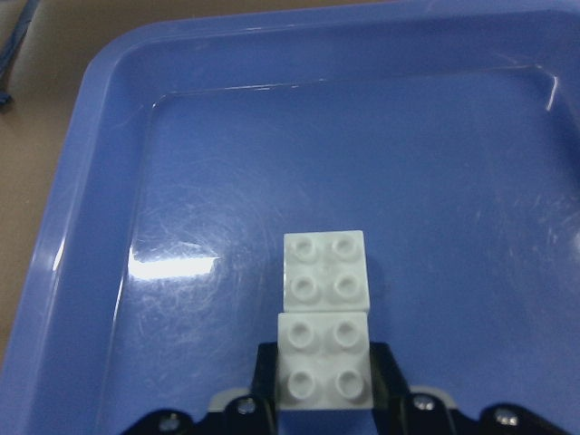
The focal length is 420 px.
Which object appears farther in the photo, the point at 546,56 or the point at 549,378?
the point at 546,56

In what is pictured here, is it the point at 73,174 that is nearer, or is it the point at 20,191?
the point at 73,174

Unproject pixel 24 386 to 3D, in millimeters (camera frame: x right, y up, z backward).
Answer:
(-90, -57, -141)

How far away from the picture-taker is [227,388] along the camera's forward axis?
164 mm

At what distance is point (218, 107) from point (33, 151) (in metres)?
0.105

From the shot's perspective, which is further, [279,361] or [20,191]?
[20,191]

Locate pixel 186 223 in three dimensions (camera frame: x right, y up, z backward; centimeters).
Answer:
(-5.0, -0.3, -20.0)

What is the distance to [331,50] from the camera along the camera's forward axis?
0.723ft

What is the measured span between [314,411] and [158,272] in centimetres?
9.0

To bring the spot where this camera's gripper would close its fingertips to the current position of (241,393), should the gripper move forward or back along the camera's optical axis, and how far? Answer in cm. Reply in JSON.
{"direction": "back", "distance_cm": 4.1}

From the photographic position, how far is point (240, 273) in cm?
18.6

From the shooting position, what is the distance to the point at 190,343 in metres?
0.174

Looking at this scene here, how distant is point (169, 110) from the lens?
0.766 ft

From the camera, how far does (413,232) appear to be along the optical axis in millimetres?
187

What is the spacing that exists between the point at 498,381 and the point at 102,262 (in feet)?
0.545

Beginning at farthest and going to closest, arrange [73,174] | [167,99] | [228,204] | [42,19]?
[42,19], [167,99], [228,204], [73,174]

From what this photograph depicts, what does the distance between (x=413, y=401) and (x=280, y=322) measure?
55 mm

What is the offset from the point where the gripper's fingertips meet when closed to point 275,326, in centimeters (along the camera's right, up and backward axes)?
(-1.8, 1.3, -1.4)

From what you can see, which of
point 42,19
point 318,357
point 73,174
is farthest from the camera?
point 42,19

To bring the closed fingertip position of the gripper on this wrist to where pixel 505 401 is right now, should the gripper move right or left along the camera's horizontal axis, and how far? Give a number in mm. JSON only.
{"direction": "right", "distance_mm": 66}

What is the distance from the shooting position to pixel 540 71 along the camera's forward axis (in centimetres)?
22.2

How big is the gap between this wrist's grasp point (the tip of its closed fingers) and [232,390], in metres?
0.036

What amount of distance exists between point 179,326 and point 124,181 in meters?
0.077

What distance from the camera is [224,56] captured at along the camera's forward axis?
0.733 feet

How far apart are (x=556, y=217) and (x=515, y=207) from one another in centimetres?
1.7

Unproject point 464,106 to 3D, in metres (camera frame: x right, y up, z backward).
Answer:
(0.089, 0.057, -0.217)

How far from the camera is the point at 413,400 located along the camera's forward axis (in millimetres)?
115
